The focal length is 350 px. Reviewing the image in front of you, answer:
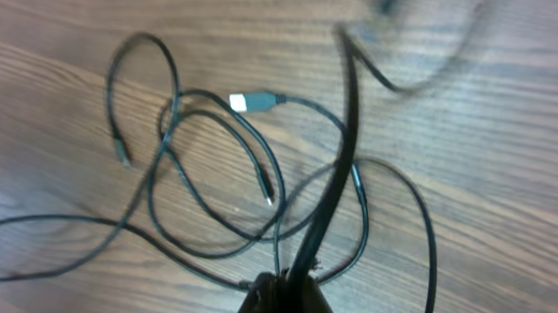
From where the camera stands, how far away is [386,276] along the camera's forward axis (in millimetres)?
293

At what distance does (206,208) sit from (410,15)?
0.805ft

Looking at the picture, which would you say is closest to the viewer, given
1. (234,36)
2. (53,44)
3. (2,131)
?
(234,36)

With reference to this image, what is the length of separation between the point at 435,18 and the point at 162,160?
273mm

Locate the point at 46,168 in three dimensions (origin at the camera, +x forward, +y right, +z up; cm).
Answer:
(38.3, -25.0, -1.3)

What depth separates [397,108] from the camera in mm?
284

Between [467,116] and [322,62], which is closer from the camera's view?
[467,116]

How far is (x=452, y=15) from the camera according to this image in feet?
0.885

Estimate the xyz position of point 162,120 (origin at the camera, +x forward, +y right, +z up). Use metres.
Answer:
(0.343, -0.112, 0.035)

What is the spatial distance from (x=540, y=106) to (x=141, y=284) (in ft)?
1.297

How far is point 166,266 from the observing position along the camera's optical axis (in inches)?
13.80

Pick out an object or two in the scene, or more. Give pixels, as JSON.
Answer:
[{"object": "black cable strand", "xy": [329, 177]}]

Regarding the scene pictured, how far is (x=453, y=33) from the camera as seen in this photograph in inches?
10.65

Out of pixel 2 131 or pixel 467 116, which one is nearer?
pixel 467 116

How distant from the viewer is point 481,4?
264 mm

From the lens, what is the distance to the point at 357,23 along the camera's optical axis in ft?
0.950

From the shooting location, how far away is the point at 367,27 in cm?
28.8

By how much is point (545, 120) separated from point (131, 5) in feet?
1.238
